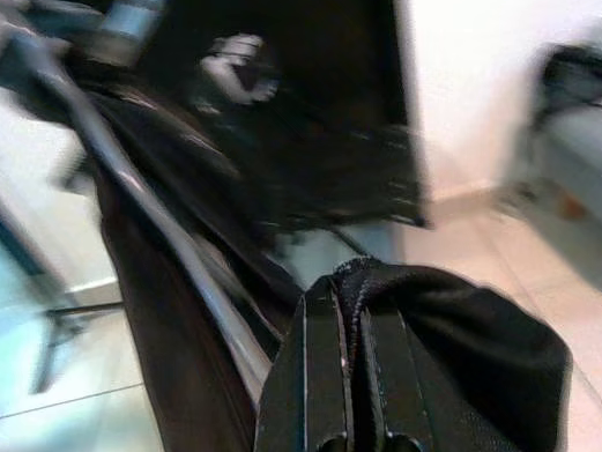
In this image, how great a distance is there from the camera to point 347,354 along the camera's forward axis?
78 mm

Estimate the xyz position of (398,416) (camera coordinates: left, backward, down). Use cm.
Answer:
(-1.4, -6.5, 2.7)

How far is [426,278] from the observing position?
103 millimetres

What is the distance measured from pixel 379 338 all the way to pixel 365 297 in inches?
0.47

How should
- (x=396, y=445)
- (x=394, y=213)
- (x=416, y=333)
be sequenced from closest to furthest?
(x=396, y=445) < (x=416, y=333) < (x=394, y=213)

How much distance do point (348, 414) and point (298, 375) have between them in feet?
0.033

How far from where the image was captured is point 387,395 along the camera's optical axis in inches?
2.67

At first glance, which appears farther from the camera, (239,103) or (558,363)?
(239,103)

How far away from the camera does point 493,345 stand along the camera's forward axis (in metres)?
0.102

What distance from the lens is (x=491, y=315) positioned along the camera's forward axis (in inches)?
4.19

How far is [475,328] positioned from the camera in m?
0.104

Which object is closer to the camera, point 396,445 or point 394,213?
point 396,445

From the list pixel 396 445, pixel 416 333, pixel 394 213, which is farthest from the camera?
pixel 394 213

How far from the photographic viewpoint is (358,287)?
0.300ft

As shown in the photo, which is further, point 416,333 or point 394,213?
point 394,213

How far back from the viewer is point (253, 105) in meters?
0.976

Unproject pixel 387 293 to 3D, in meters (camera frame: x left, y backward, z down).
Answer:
(-0.017, -0.093, 0.013)

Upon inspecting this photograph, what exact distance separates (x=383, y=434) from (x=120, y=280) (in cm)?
11.1

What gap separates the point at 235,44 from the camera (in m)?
0.984

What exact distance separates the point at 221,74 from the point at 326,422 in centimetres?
93.7

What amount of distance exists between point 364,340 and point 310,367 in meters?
0.011

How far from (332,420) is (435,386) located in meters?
0.018

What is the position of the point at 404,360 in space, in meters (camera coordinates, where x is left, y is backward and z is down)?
(-0.017, -0.075, 0.021)
